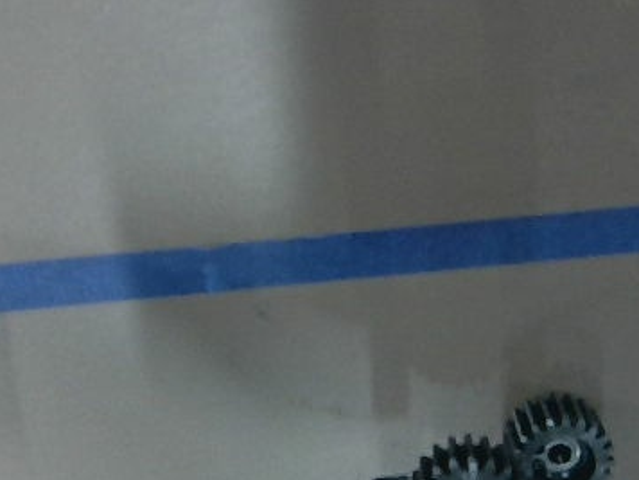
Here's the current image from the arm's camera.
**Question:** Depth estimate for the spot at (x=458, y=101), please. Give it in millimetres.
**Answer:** 156 millimetres

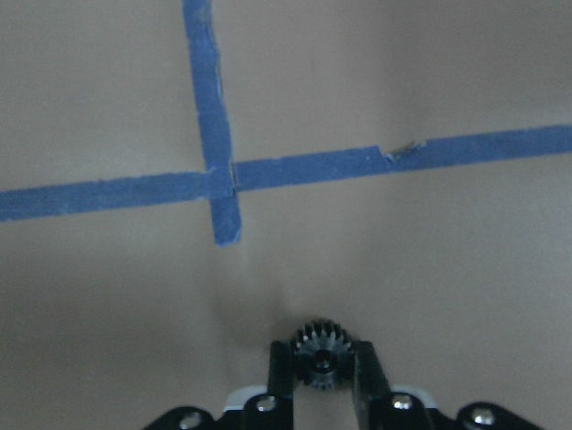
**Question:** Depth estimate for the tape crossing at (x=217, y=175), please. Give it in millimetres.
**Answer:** 144 millimetres

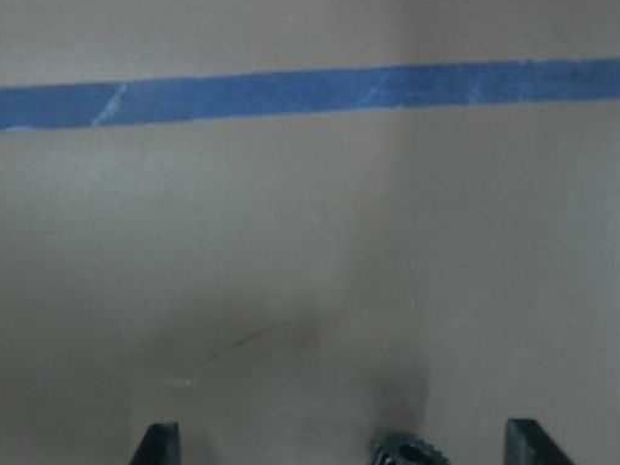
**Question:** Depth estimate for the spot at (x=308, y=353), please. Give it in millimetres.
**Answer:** 154 millimetres

